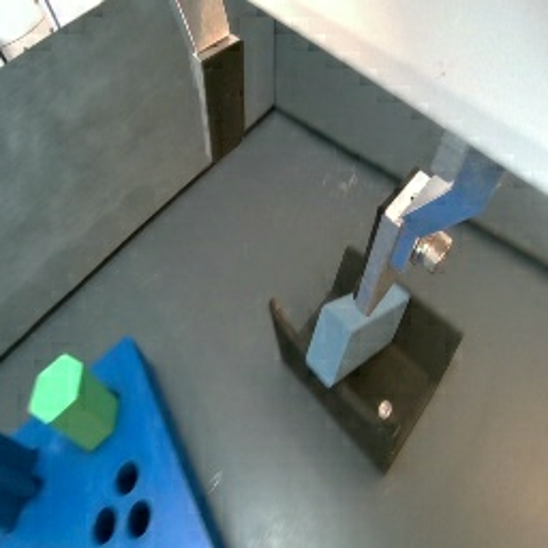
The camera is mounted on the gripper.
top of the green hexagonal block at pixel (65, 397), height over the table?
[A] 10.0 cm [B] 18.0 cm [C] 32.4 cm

A

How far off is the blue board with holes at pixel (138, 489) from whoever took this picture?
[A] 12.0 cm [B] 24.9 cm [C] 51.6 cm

B

